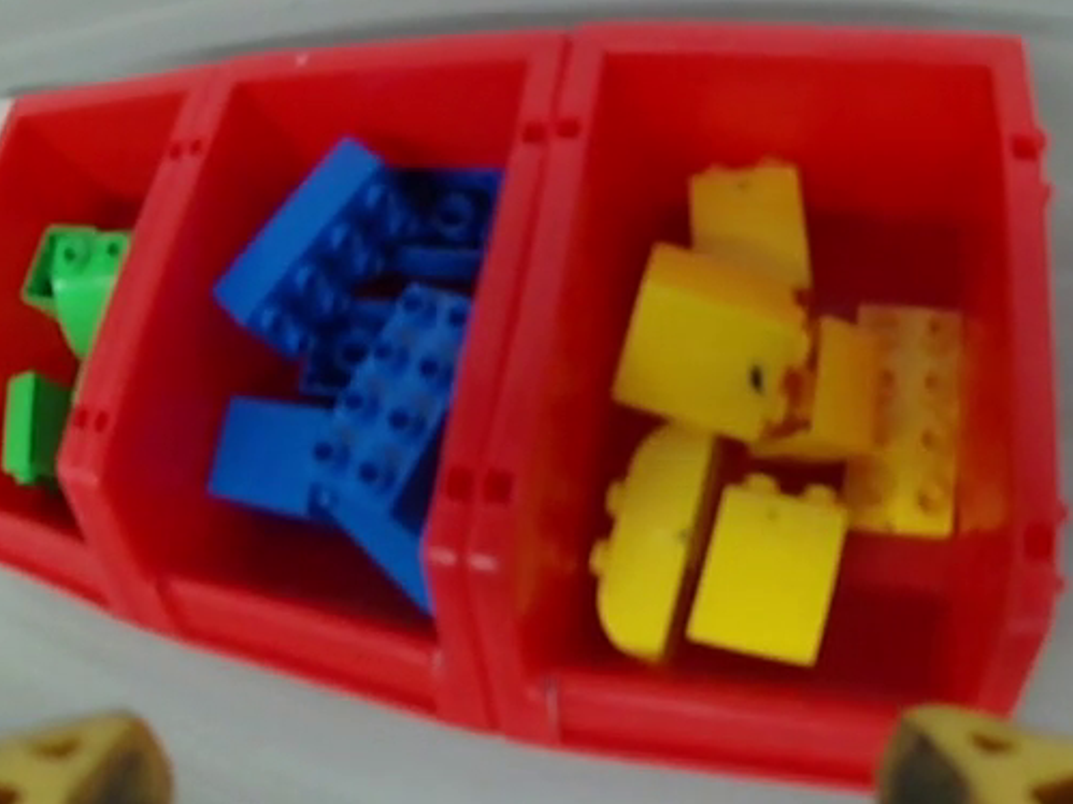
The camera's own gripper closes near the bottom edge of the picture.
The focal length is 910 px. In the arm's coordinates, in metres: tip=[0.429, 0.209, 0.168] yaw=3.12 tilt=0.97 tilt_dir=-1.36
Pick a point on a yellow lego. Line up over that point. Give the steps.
Yellow lego: pixel (768, 575)
Where the gripper would land: (707, 747)
Offset right in the image ~ 0.016 m
Offset up in the image ~ 0.040 m
Image right, in the arm's axes = (cos(yaw), sin(yaw)) = (cos(3.12), sin(3.12)) = (-1.000, 0.022)
Image up, in the arm's axes = (-sin(yaw), cos(yaw)) = (-0.022, -1.000)
Move = offset right * image right + offset up * image up = 0.016 * (-1.000, 0.022) + 0.040 * (-0.022, -1.000) = (-0.017, -0.040) m
Target = tip + move = (0.429, 0.209) + (-0.017, -0.040) = (0.412, 0.169) m
Distance to move = sqrt((-0.017)**2 + (-0.040)**2) = 0.043 m
Lined up before the move (within 0.02 m)? 0.043 >= 0.02, so no
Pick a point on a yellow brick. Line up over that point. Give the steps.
Yellow brick: pixel (650, 551)
Where the gripper would land: (707, 747)
Offset right in the image ~ -0.012 m
Offset up in the image ~ 0.049 m
Image right, in the arm's axes = (cos(yaw), sin(yaw)) = (cos(3.12), sin(3.12)) = (-1.000, 0.022)
Image up, in the arm's axes = (-sin(yaw), cos(yaw)) = (-0.022, -1.000)
Move = offset right * image right + offset up * image up = -0.012 * (-1.000, 0.022) + 0.049 * (-0.022, -1.000) = (0.011, -0.049) m
Target = tip + move = (0.429, 0.209) + (0.011, -0.049) = (0.440, 0.160) m
Distance to move = sqrt(0.011**2 + (-0.049)**2) = 0.050 m
Lined up before the move (within 0.02 m)? 0.050 >= 0.02, so no
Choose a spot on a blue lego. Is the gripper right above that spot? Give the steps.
Blue lego: pixel (334, 233)
Where the gripper would land: (707, 747)
Offset right in the image ~ -0.095 m
Offset up in the image ~ 0.143 m
Image right, in the arm's axes = (cos(yaw), sin(yaw)) = (cos(3.12), sin(3.12)) = (-1.000, 0.022)
Image up, in the arm's axes = (-sin(yaw), cos(yaw)) = (-0.022, -1.000)
Move = offset right * image right + offset up * image up = -0.095 * (-1.000, 0.022) + 0.143 * (-0.022, -1.000) = (0.092, -0.145) m
Target = tip + move = (0.429, 0.209) + (0.092, -0.145) = (0.521, 0.064) m
Distance to move = sqrt(0.092**2 + (-0.145)**2) = 0.172 m
Lined up (within 0.02 m)? 0.172 >= 0.02, so no
